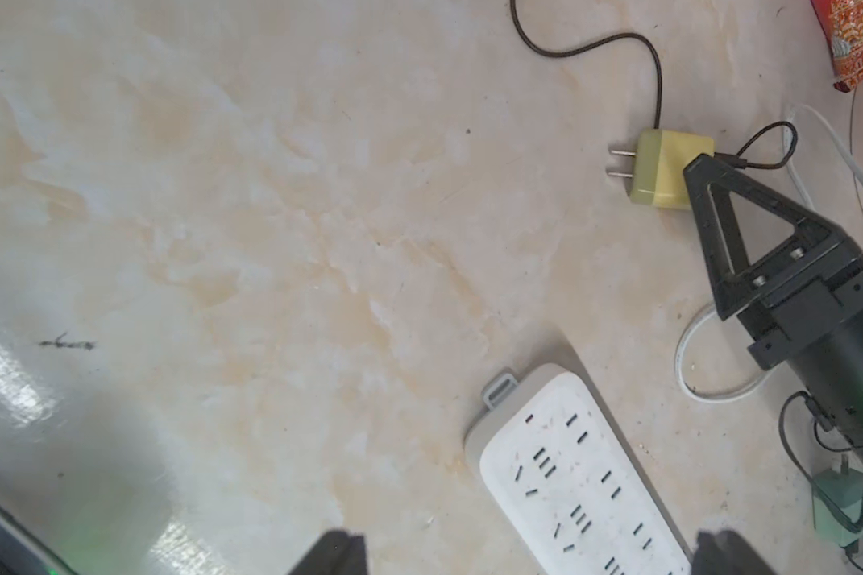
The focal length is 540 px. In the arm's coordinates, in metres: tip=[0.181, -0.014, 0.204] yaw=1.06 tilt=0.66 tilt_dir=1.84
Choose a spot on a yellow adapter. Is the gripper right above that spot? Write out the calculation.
Yellow adapter: pixel (661, 167)
Where the gripper would land: (315, 329)
Gap right in the image ~ 0.191 m
Gap up in the image ~ 0.077 m
Image right, in the arm's axes = (cos(yaw), sin(yaw)) = (cos(1.06), sin(1.06)) = (0.489, 0.872)
Image up, in the arm's axes = (-sin(yaw), cos(yaw)) = (-0.872, 0.489)
Move = gap right * image right + gap up * image up = 0.191 * (0.489, 0.872) + 0.077 * (-0.872, 0.489) = (0.026, 0.204) m
Goal = tip + move = (0.181, -0.014) + (0.026, 0.204) = (0.207, 0.190) m
Length of the move = sqrt(0.026**2 + 0.204**2) = 0.206 m
Lined up (within 0.02 m)? 0.206 >= 0.02, so no
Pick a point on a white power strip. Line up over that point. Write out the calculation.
White power strip: pixel (594, 531)
Where the gripper would land: (315, 329)
Gap right in the image ~ 0.145 m
Gap up in the image ~ -0.117 m
Image right, in the arm's axes = (cos(yaw), sin(yaw)) = (cos(1.06), sin(1.06)) = (0.489, 0.872)
Image up, in the arm's axes = (-sin(yaw), cos(yaw)) = (-0.872, 0.489)
Move = gap right * image right + gap up * image up = 0.145 * (0.489, 0.872) + (-0.117) * (-0.872, 0.489) = (0.173, 0.069) m
Goal = tip + move = (0.181, -0.014) + (0.173, 0.069) = (0.354, 0.055) m
Length of the move = sqrt(0.173**2 + 0.069**2) = 0.186 m
Lined up before moving (within 0.02 m)? 0.186 >= 0.02, so no
